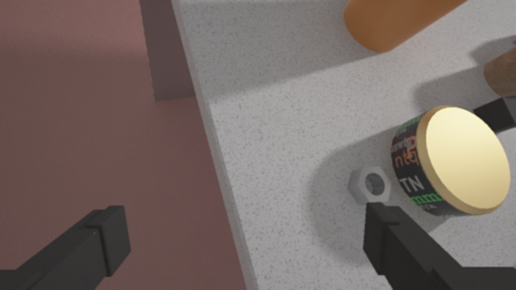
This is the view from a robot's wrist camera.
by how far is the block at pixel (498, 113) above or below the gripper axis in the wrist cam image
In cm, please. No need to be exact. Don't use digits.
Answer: Three centimetres up
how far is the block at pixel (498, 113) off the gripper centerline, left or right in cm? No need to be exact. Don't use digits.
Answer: Twenty-two centimetres to the right
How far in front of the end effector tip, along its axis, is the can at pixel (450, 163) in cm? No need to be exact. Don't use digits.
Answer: Eight centimetres
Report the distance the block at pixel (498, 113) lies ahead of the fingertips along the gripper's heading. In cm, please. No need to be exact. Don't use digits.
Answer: Fifteen centimetres
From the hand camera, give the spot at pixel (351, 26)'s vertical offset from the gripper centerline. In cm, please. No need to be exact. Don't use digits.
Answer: Eleven centimetres up
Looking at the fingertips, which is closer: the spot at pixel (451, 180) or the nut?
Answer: The nut
